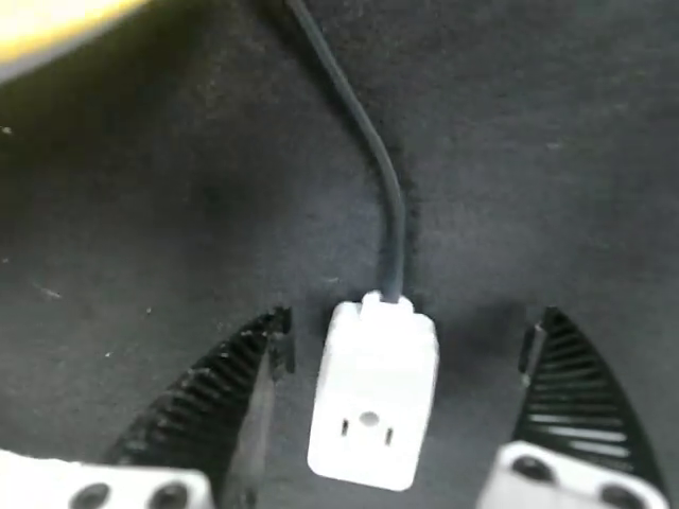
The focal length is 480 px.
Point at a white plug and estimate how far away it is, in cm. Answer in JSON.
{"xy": [380, 355], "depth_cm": 11.9}
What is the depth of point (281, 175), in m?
0.113
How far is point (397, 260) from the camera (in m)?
0.122
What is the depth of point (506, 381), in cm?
14.2
